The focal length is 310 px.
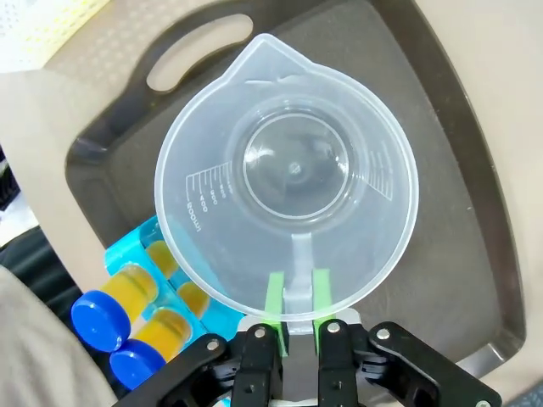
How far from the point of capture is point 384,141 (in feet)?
0.356

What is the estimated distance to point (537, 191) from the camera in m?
0.208

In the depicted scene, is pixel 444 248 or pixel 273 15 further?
pixel 444 248

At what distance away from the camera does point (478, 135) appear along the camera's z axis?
17.4 centimetres

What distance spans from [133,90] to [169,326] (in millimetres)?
160

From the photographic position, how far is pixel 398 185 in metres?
0.110

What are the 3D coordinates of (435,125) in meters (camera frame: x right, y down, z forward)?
(0.118, -0.061, 0.199)

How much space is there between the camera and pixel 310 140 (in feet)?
0.633

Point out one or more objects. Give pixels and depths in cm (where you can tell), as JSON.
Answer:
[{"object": "blue rack", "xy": [127, 252], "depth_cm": 18.3}, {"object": "beaker", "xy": [293, 169]}]

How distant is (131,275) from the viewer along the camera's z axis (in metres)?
0.172

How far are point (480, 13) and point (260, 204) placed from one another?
0.239 m

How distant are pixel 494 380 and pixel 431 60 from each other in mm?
370

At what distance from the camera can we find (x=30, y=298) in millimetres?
265

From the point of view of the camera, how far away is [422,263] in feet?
0.751

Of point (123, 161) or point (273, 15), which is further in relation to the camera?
point (123, 161)

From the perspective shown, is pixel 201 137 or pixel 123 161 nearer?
pixel 201 137

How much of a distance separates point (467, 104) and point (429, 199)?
7.8 centimetres

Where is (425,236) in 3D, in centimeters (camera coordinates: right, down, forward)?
(11.9, 2.2, 22.3)
